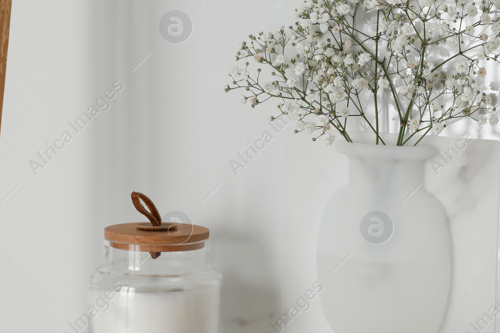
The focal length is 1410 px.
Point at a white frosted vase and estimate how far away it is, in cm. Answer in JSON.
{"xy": [384, 250], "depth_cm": 81.7}
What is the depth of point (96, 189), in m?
0.938
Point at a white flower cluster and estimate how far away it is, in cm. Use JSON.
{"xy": [401, 50], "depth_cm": 80.9}
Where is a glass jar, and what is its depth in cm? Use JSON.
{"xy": [150, 313], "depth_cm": 80.1}
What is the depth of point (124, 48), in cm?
92.5
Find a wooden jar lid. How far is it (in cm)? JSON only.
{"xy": [156, 236], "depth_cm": 80.9}
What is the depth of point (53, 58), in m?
0.940
